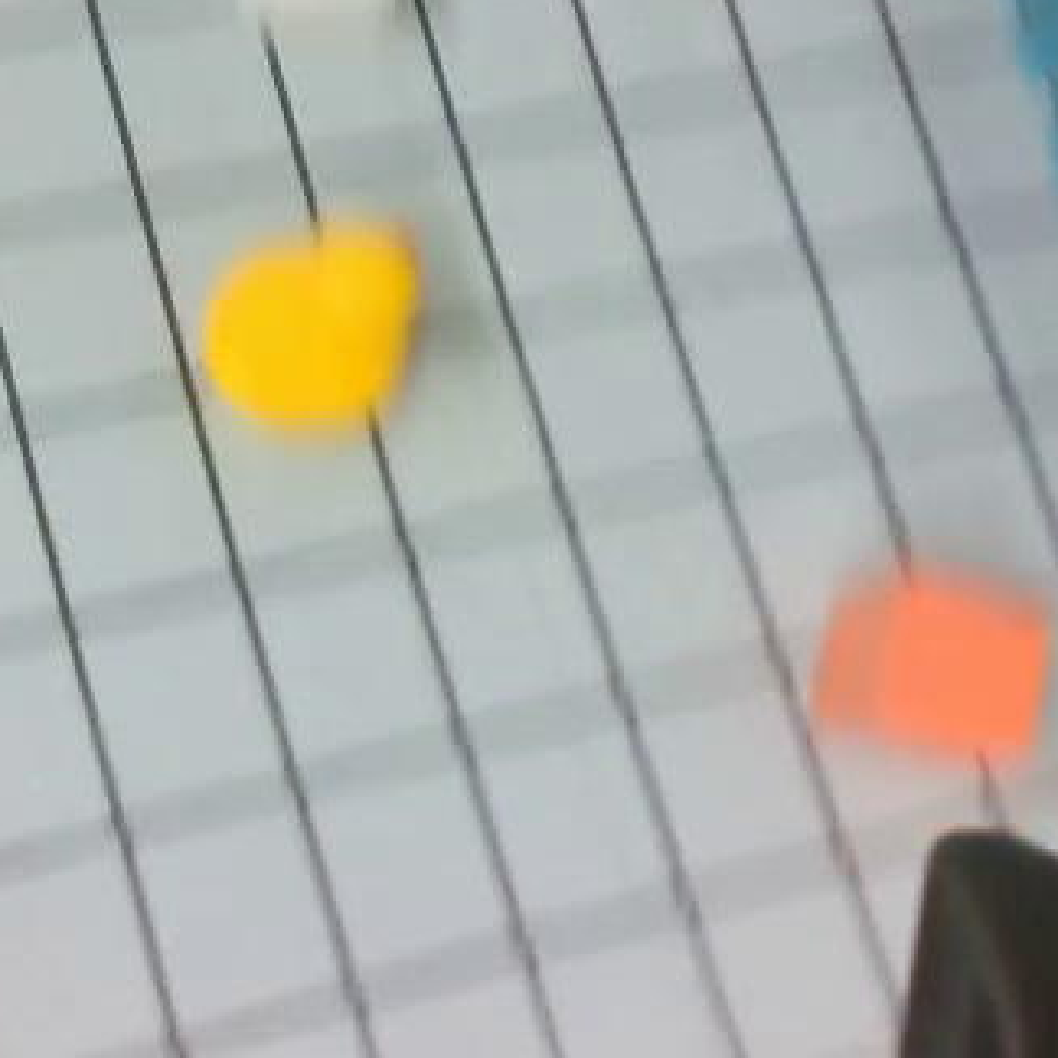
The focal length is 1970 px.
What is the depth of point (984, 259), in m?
0.499
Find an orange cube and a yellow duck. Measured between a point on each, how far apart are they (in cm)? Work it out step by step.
Orange cube: at (932, 657), depth ~ 43.5 cm
Yellow duck: at (308, 321), depth ~ 43.3 cm
Gap in the image plane ~ 15.6 cm
Depth gap = 43.5 - 43.3 = 0.2 cm
Straight-line distance = sqrt(gap in the image plane**2 + depth gap**2) = sqrt(15.6**2 + 0.2**2) = 15.6 cm
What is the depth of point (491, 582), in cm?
45.6
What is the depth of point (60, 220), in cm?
45.8
